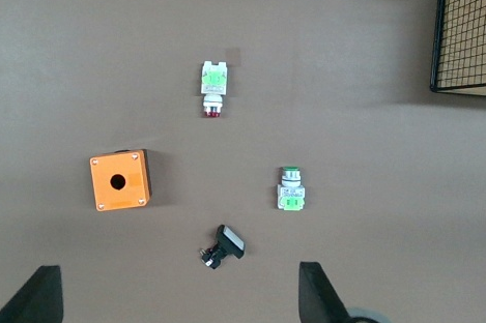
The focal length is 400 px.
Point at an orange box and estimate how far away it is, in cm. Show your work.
Location: (120, 174)
Edge pixels: (93, 184), (148, 177)
Span in pixels = √((148 − 93)² + (184 − 177)²) = 55 px
True span ≈ 7.8 cm
Depth = focal length × true span / span in pixels = 400 × 7.8 / 55 = 56.7 cm
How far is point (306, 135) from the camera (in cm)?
62.5
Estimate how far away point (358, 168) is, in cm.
62.6
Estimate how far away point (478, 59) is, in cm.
52.8
